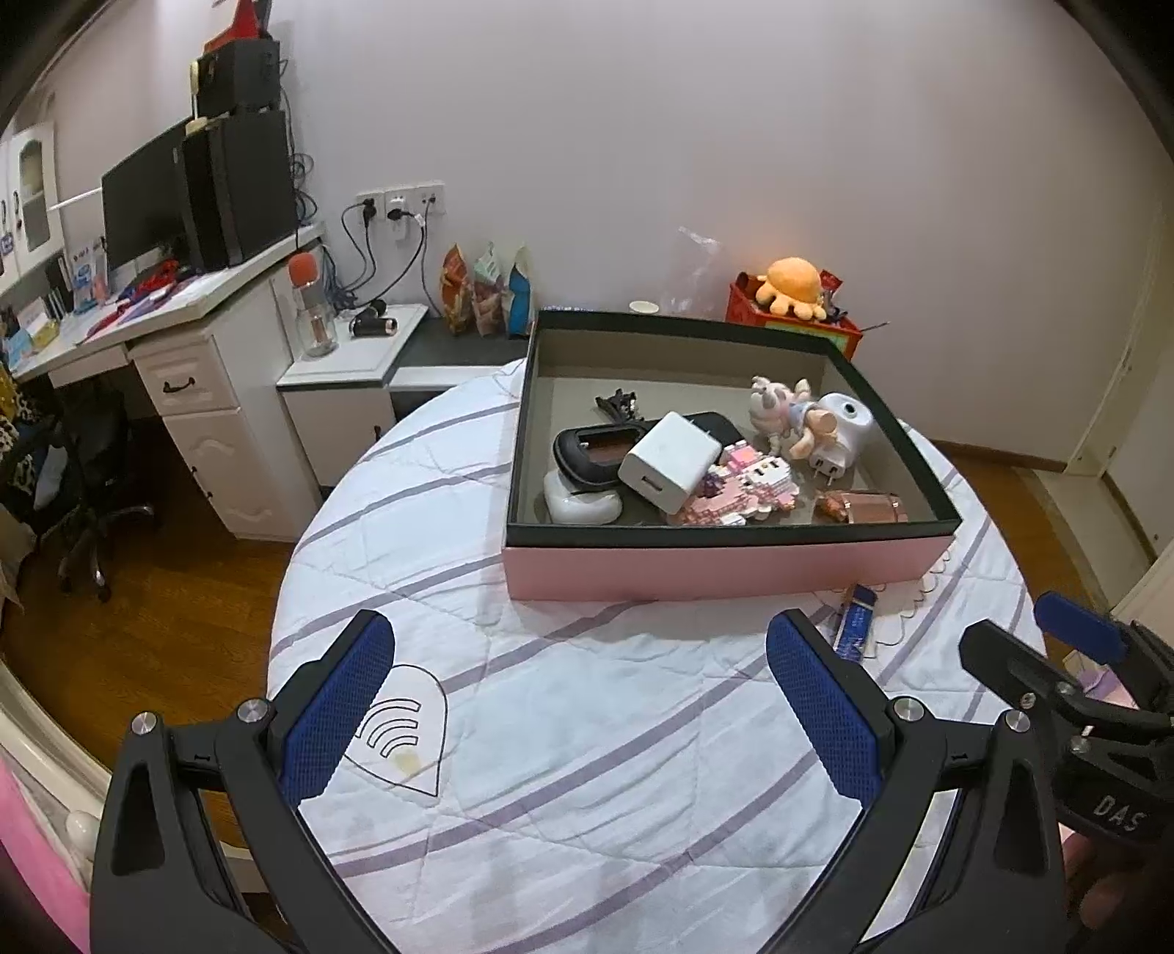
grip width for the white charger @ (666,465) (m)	0.04
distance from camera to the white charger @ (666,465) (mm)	235
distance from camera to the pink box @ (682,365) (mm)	389
